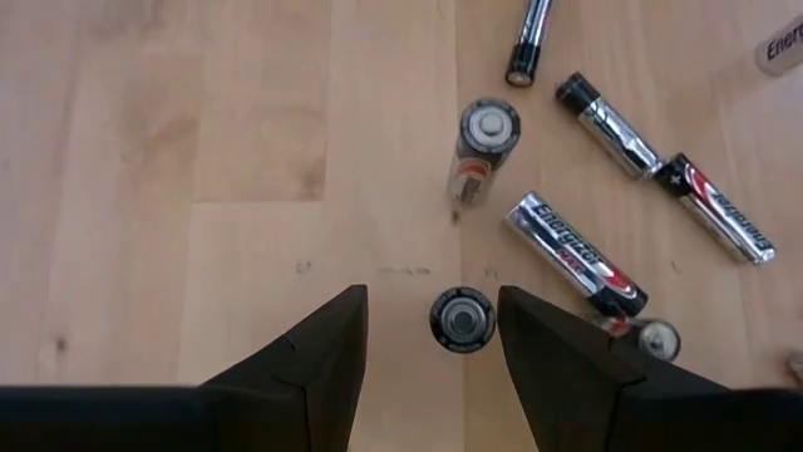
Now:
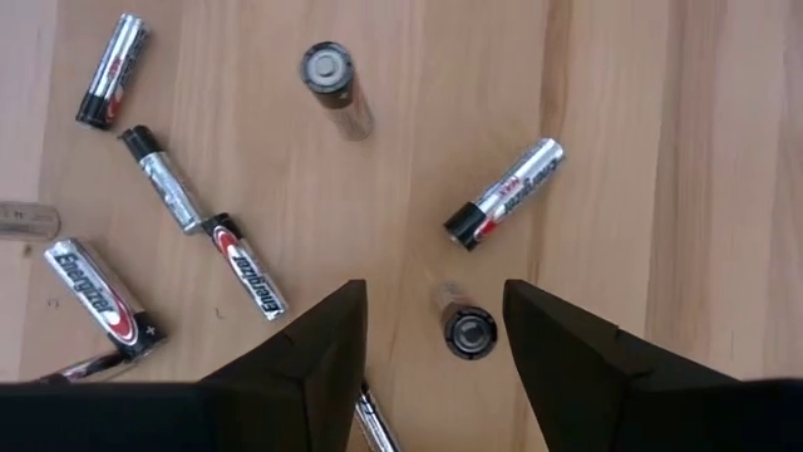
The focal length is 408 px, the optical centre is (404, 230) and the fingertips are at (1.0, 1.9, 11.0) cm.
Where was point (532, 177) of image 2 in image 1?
out of view
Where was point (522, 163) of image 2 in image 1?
out of view
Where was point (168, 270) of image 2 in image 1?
[611, 225]
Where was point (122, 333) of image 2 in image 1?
[619, 285]
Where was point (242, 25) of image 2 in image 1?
out of view
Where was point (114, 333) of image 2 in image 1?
[613, 285]
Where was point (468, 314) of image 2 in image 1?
out of view
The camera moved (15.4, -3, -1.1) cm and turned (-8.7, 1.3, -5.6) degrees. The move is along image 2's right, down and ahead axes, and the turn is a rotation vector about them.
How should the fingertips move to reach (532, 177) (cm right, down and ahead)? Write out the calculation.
In image 1: out of view, so can't triangulate
Estimated depth ≈ 13.6 cm
Right of the camera = (x - centre x) · depth / focal length = (532 - 404) · 13.6 / 408 = 4.3 cm
Down from the camera = (y - centre y) · depth / focal length = (177 - 230) · 13.6 / 408 = -1.8 cm
Offset = (right, down, depth) - fingertips = (4.3, -1.8, 13.6) - (1.0, 1.9, 11.0) = (3.3, -3.7, 2.6) cm
Would the fingertips close on that exact spot? no
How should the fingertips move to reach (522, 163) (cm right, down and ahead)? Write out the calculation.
In image 1: out of view, so can't triangulate
Estimated depth ≈ 13.7 cm
Right of the camera = (x - centre x) · depth / focal length = (522 - 404) · 13.7 / 408 = 4.0 cm
Down from the camera = (y - centre y) · depth / focal length = (163 - 230) · 13.7 / 408 = -2.2 cm
Offset = (right, down, depth) - fingertips = (4.0, -2.2, 13.7) - (1.0, 1.9, 11.0) = (3.0, -4.1, 2.7) cm
Would the fingertips close on that exact spot? no
